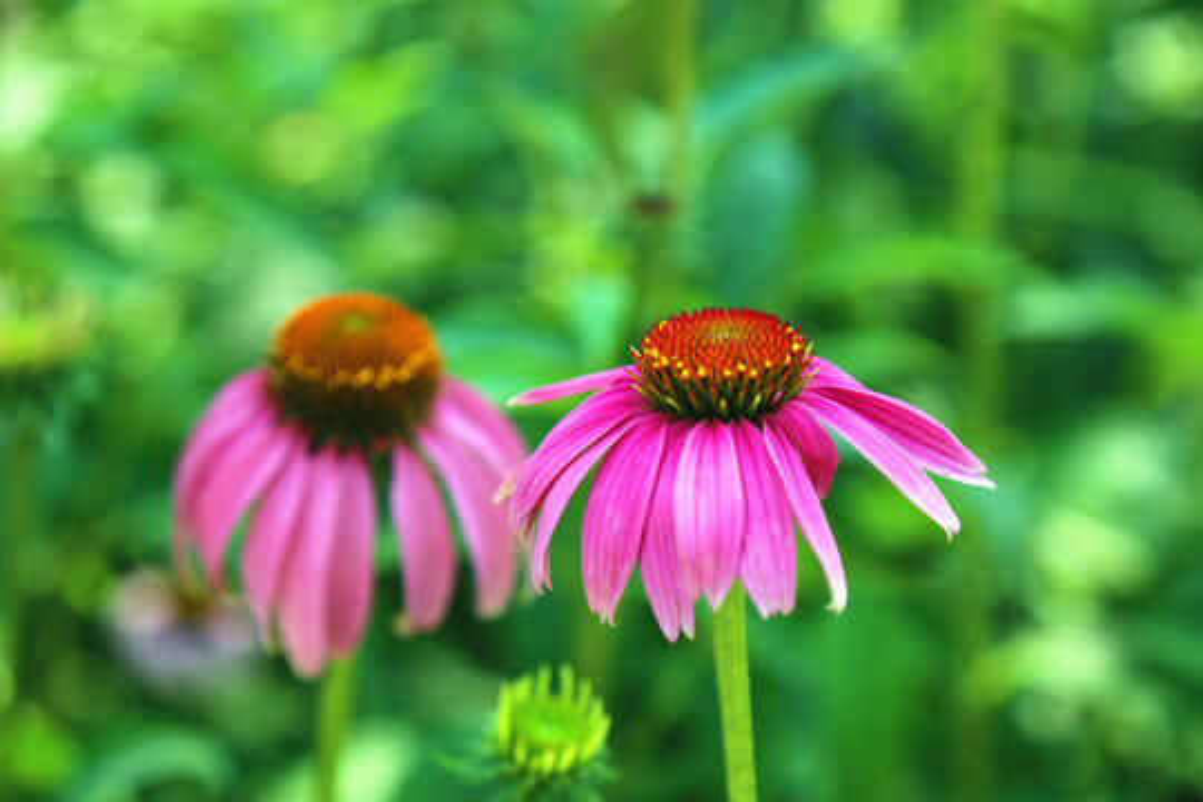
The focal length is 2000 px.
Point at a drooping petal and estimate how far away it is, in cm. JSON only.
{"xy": [313, 569], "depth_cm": 39.4}
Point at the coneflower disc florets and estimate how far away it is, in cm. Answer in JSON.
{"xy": [722, 364], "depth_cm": 32.6}
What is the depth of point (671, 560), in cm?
31.0
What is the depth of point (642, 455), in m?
0.321
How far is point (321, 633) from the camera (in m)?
0.390
